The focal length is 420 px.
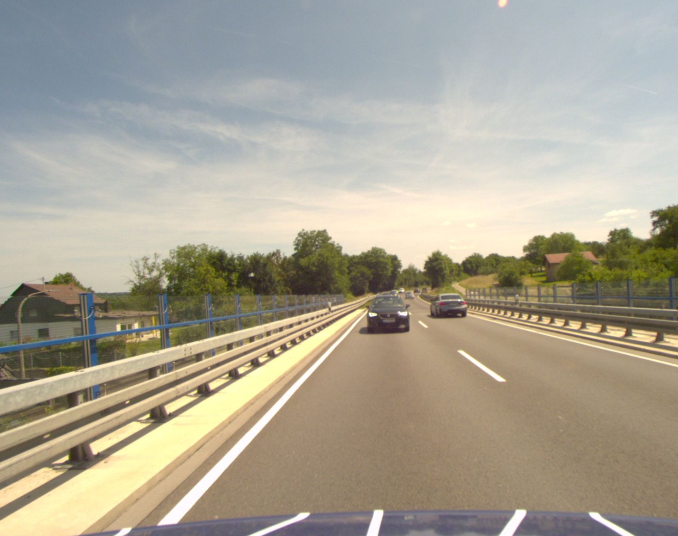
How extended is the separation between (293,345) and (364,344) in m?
2.41

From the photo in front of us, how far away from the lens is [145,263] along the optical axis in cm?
8256

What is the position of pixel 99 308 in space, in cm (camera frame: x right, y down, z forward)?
(-3329, 580, 6254)

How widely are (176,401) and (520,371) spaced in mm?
6180

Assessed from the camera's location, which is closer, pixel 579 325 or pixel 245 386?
pixel 245 386

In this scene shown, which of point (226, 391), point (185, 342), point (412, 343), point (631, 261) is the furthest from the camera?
point (631, 261)

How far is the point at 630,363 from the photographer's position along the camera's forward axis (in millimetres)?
8263

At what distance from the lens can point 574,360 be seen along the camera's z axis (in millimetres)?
8795

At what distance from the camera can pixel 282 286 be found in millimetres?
54042

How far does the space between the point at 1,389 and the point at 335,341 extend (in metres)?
17.2

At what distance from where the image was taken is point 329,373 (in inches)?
354

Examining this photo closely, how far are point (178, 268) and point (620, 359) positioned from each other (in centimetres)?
7837

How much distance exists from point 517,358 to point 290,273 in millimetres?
56902

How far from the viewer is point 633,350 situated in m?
9.32

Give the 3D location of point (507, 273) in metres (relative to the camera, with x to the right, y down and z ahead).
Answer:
(30.46, 0.90, 72.95)

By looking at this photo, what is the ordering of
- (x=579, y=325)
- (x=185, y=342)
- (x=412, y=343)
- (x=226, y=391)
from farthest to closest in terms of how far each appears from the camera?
(x=185, y=342) > (x=579, y=325) > (x=412, y=343) > (x=226, y=391)

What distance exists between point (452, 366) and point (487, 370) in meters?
0.86

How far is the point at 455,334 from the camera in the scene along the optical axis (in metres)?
15.4

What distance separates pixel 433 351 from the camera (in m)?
11.3

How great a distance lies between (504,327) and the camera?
17.5m

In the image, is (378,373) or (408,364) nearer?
(378,373)

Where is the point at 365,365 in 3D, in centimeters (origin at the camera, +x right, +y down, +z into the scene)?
(68, 235, 1000)

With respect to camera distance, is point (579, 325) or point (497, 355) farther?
point (579, 325)
